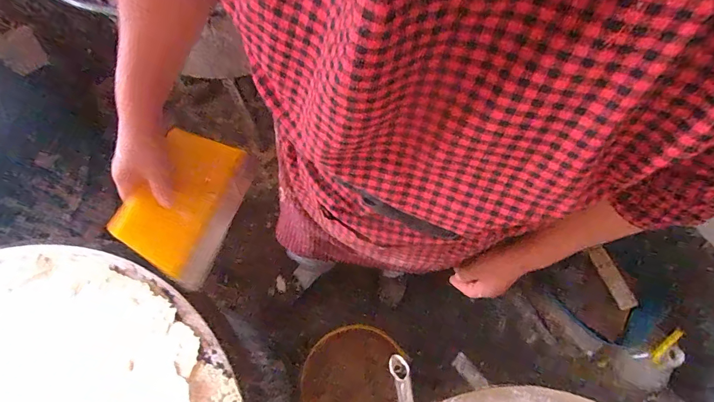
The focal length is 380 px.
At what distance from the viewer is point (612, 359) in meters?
0.884

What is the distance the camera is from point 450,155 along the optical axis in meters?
0.225

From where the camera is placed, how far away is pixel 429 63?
18.6 cm

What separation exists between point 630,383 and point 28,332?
111.2 cm

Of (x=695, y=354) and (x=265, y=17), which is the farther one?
(x=695, y=354)

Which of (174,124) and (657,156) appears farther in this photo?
(174,124)

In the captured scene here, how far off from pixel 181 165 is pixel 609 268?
915mm

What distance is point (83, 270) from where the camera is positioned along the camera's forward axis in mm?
513

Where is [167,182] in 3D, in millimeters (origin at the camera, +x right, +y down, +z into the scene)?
(-236, -23, 469)

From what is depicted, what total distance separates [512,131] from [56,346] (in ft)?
1.934

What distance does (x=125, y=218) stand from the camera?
0.443 m

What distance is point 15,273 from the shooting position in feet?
1.685

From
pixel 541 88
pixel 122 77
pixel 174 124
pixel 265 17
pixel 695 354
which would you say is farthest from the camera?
pixel 695 354

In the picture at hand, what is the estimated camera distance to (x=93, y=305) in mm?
496

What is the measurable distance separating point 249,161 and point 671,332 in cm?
95.2

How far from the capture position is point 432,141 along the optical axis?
0.735 feet

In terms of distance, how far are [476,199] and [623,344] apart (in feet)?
2.899

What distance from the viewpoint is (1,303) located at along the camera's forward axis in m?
0.504

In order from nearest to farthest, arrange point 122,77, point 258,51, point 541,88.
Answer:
point 541,88 → point 258,51 → point 122,77

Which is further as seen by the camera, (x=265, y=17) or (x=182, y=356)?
(x=182, y=356)

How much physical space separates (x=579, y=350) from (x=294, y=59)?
3.282ft

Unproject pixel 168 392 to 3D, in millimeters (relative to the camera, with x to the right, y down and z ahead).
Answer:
(-229, 232, 458)

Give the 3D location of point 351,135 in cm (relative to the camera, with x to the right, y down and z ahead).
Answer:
(-0.3, -3.7, 21.6)
